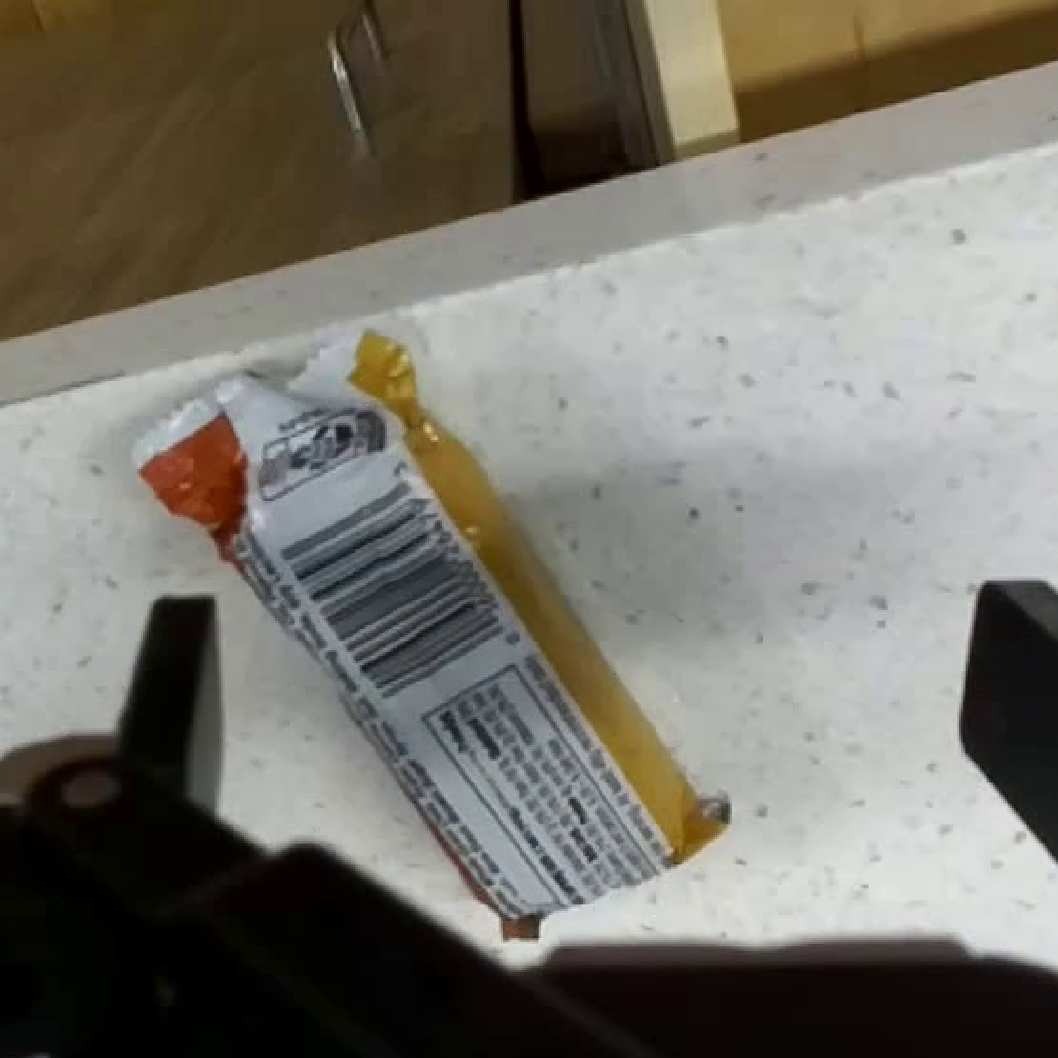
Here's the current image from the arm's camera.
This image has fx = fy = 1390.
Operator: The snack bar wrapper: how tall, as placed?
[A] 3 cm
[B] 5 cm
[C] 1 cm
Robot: [A]
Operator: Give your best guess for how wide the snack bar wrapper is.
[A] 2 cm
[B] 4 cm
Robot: [B]
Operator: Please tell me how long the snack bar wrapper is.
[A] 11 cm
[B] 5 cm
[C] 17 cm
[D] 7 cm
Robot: [A]
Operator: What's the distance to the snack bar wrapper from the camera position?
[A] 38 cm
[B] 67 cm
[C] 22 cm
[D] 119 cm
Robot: [C]
